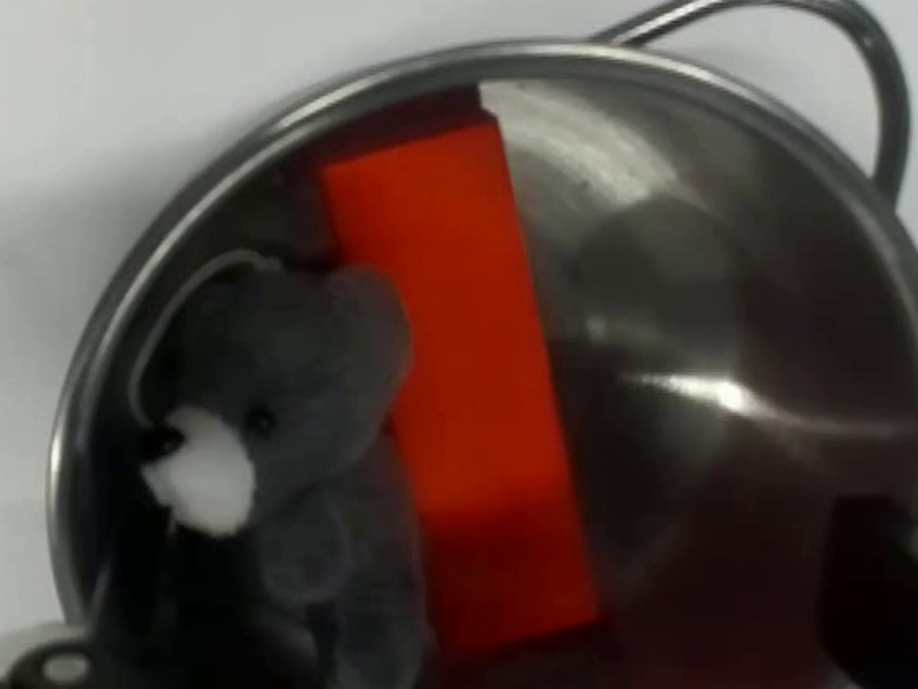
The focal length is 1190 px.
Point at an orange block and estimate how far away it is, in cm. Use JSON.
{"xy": [411, 179], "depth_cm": 17.0}
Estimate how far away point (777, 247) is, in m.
0.170
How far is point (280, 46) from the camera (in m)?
0.190
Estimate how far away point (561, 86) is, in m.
0.168
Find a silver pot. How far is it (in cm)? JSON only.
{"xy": [736, 296], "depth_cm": 18.0}
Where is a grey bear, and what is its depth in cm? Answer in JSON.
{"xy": [273, 475], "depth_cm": 15.9}
